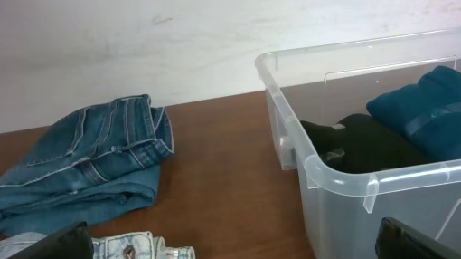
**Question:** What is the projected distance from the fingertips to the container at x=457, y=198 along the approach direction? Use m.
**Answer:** 0.080 meters

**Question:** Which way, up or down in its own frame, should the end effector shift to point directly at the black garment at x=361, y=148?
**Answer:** down

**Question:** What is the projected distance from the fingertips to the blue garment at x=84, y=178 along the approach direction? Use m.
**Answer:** 0.211 meters

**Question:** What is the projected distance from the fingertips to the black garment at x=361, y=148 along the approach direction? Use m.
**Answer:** 0.200 meters

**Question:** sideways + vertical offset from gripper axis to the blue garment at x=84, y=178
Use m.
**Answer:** left 0.178 meters, down 0.128 meters

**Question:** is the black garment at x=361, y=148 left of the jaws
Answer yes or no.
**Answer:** no

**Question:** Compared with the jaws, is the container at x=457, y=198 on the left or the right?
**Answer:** right

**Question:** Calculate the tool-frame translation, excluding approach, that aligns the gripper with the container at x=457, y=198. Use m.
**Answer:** right 0.144 meters, down 0.050 meters

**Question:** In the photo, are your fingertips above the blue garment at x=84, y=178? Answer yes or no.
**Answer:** no

